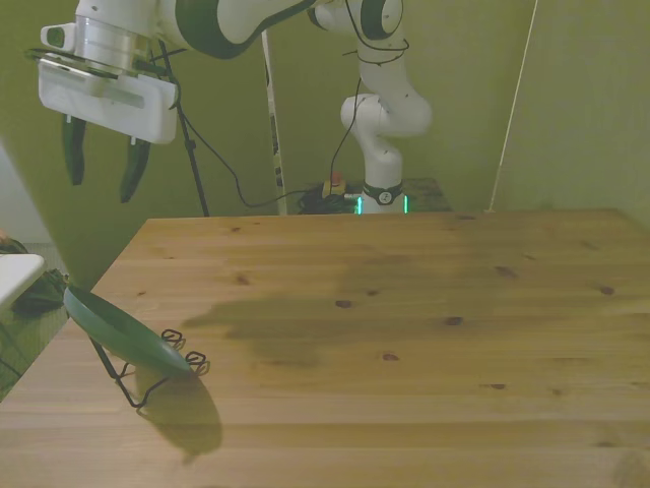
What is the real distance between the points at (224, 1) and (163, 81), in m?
0.125
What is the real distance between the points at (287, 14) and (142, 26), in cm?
20.4
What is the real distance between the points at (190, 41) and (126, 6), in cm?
7.8
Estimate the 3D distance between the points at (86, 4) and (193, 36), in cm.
12.3
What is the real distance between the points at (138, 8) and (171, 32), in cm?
5.1
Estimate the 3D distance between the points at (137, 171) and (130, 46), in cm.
16.1
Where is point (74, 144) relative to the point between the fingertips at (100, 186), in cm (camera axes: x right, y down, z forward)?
-2.6, -5.7, -1.8
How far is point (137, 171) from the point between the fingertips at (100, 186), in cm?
6.8
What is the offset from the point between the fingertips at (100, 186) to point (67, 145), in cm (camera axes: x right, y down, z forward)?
-3.7, -5.5, -1.6
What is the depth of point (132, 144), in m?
0.532
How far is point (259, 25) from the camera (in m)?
0.533
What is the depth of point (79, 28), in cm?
47.6
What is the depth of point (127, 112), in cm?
51.4
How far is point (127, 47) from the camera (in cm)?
48.9
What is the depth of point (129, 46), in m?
0.490
